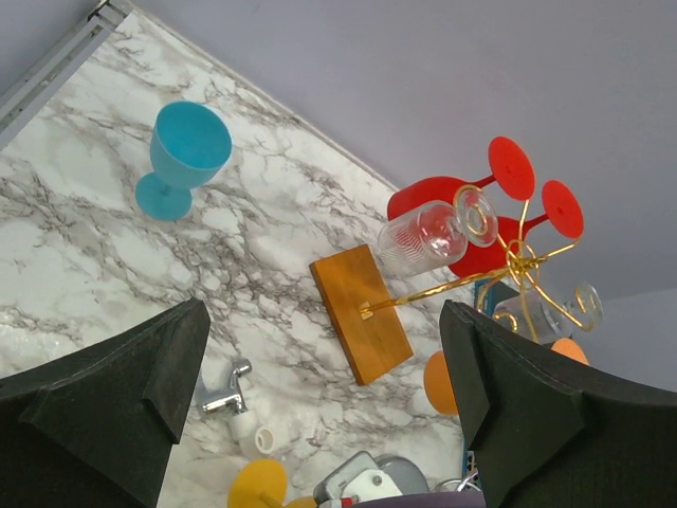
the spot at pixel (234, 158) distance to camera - 26.2 in
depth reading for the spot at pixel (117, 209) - 21.5 in
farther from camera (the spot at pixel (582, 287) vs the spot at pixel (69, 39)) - the spot at pixel (69, 39)
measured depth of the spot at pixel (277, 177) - 27.6 in
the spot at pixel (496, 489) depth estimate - 4.0 in
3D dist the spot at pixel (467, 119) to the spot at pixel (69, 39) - 24.2 in
